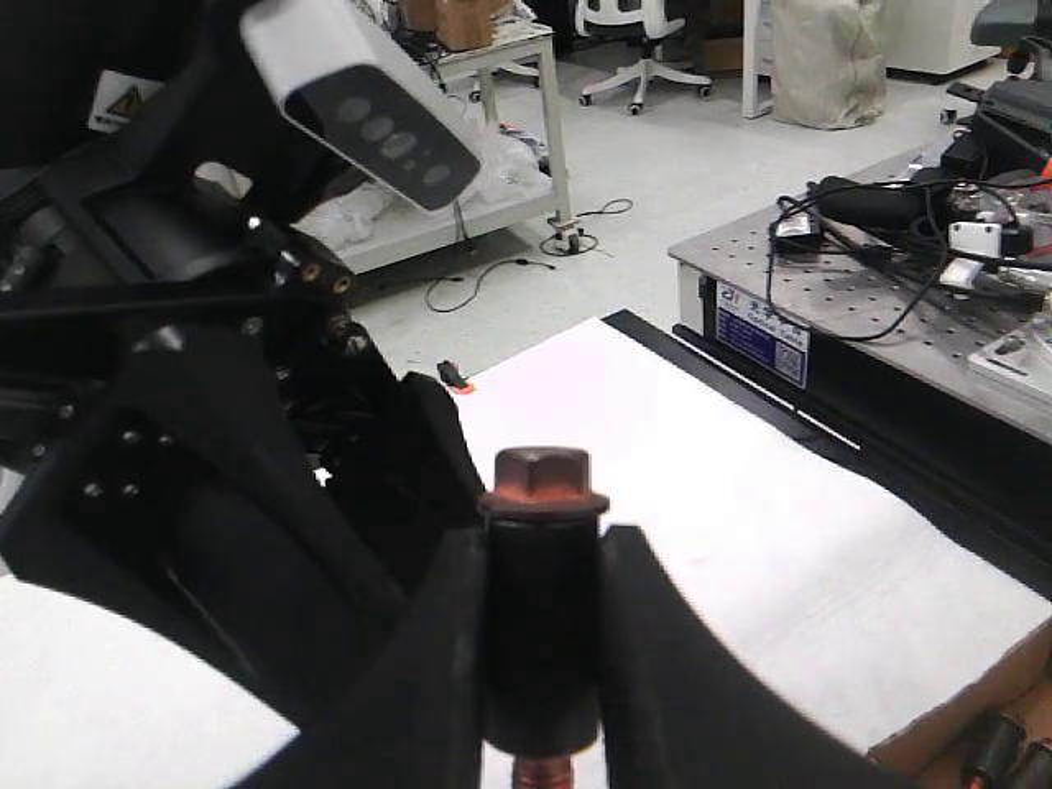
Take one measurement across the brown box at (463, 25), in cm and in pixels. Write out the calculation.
True size ≈ 15.4 cm
Edge pixels: (438, 25), (492, 25)
Size in pixels = 492 - 438 = 54 px
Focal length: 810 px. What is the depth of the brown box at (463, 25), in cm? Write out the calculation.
Depth = focal length · true size / size in pixels = 810 · 15.4 / 54 = 231.0 cm
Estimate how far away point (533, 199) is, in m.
2.68
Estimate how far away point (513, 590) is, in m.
0.11
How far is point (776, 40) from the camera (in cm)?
340.9
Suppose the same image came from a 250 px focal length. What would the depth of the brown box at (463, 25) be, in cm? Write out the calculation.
Depth = focal length · true size / size in pixels = 250 · 15.4 / 54 = 71.3 cm
